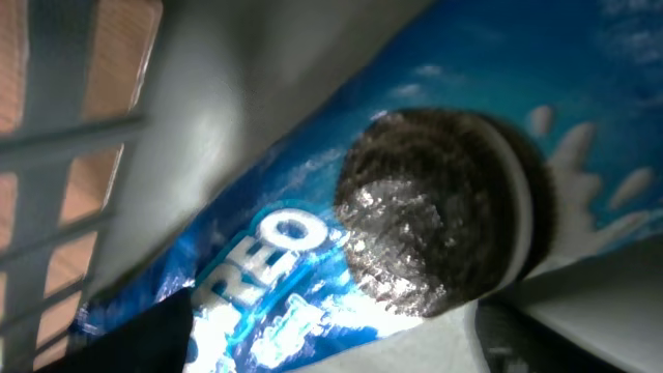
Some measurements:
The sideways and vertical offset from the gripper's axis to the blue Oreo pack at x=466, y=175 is 23 mm right and 50 mm up.
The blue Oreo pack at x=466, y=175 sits 55 mm from the camera.
